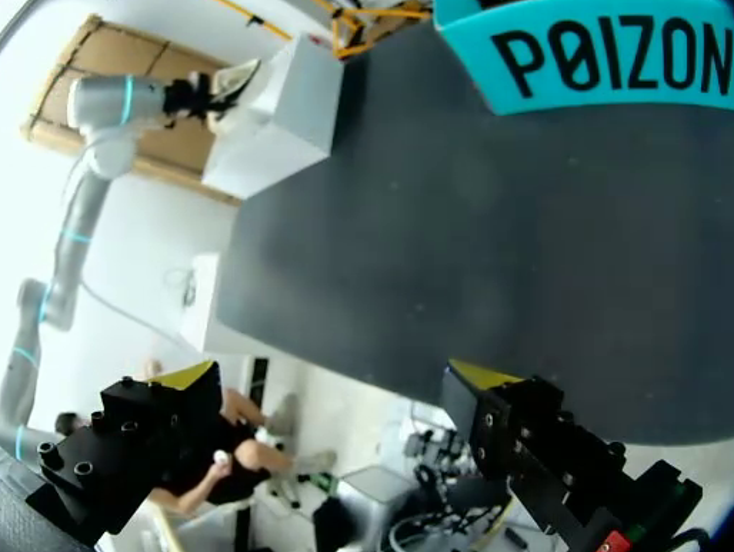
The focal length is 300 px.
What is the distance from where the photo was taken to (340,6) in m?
1.685

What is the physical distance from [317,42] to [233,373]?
2510mm

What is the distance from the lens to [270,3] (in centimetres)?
141.5

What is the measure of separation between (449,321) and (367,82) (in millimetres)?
496

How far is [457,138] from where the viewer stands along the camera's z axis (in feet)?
1.214

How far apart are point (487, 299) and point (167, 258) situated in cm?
158.4

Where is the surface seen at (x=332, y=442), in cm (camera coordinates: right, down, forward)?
(-15.5, 84.4, 136.1)

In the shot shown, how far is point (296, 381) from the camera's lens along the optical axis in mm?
1630

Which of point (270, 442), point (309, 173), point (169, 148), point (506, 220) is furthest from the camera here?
point (270, 442)

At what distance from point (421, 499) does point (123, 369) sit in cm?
154.7

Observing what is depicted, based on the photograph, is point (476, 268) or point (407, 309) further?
point (407, 309)

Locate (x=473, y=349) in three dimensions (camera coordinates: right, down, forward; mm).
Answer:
(116, 80, 308)

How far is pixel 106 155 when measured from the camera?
0.349m

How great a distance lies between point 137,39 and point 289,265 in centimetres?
172.6

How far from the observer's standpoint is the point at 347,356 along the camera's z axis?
425 millimetres

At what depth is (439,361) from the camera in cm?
33.2

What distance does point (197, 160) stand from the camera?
1297 millimetres

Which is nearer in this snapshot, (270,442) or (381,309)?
(381,309)

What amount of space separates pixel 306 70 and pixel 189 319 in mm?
1323

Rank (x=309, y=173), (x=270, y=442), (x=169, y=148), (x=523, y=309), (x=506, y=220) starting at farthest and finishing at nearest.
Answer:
(x=270, y=442)
(x=169, y=148)
(x=309, y=173)
(x=506, y=220)
(x=523, y=309)

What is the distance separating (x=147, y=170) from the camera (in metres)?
1.153

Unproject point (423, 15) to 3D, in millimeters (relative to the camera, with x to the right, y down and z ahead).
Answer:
(439, -1691, 1419)

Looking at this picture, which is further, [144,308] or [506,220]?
[144,308]
